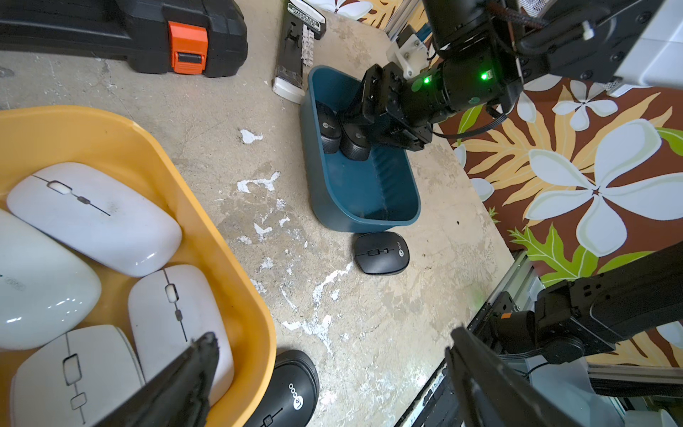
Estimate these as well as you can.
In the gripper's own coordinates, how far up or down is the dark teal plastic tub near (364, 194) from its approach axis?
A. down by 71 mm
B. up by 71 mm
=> A. down by 71 mm
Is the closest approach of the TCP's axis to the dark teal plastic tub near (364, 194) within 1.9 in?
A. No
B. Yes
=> A. No
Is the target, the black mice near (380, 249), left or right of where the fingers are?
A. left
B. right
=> B. right
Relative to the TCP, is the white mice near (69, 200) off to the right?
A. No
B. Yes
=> A. No
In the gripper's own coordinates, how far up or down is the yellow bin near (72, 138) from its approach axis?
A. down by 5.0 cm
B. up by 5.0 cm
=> B. up by 5.0 cm
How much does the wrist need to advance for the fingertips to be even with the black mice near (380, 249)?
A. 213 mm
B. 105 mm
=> A. 213 mm
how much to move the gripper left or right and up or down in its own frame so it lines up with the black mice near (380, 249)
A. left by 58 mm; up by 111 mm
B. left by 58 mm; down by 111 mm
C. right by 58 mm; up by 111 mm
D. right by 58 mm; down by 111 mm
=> D. right by 58 mm; down by 111 mm
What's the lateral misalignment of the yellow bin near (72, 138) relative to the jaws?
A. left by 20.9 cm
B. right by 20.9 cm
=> A. left by 20.9 cm
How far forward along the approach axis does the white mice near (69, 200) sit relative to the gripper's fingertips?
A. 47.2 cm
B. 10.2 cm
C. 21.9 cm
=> B. 10.2 cm
